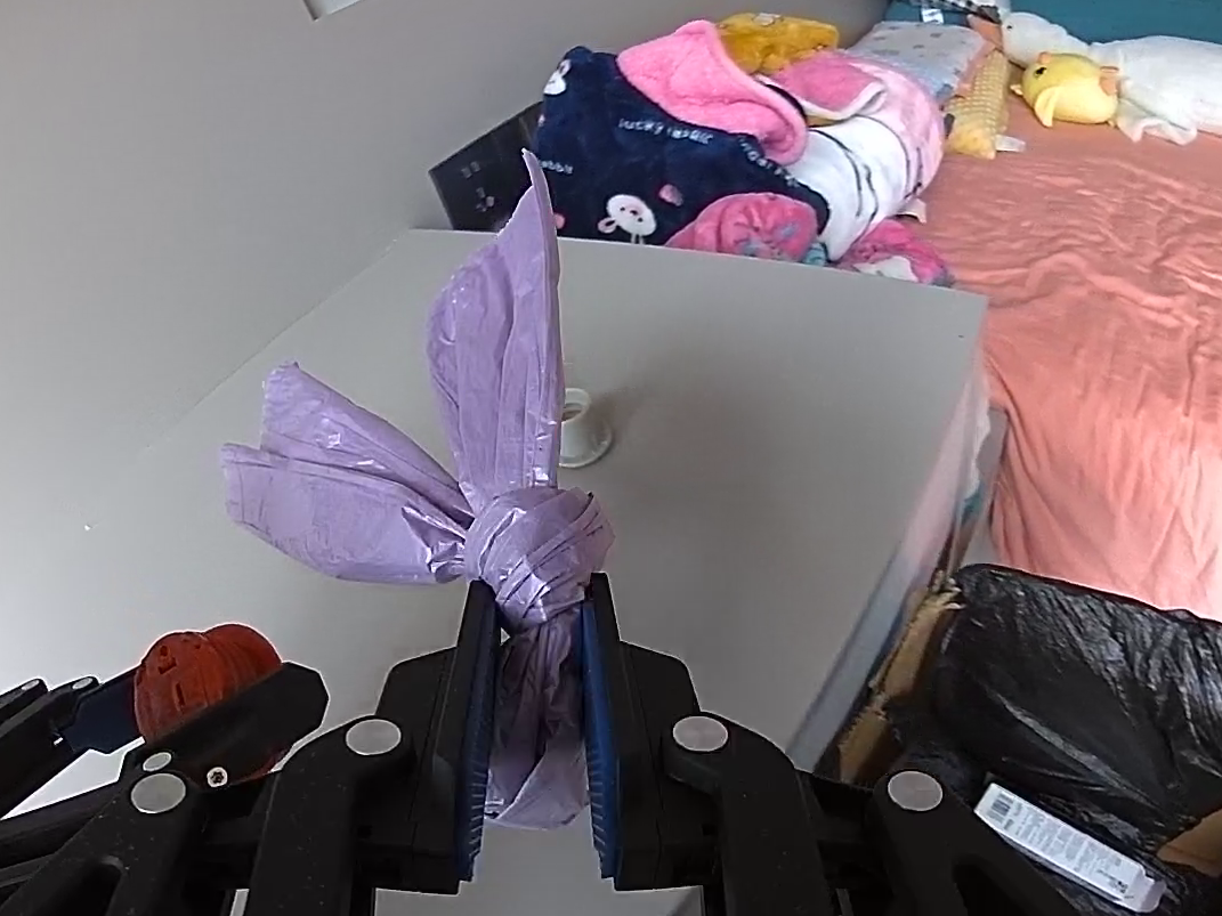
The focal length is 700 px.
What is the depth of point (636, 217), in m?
0.585
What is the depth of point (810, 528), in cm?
25.9
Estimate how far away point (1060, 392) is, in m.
0.593
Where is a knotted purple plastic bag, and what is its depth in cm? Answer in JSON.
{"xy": [471, 437], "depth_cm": 13.5}
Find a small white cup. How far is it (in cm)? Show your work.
Location: (585, 426)
Edge pixels: (587, 391), (587, 465)
Apparent size = 465 - 391 = 74 px
Real size ≈ 3.4 cm
Distance = focal length × real size / apparent size = 700 × 3.4 / 74 = 32.2 cm
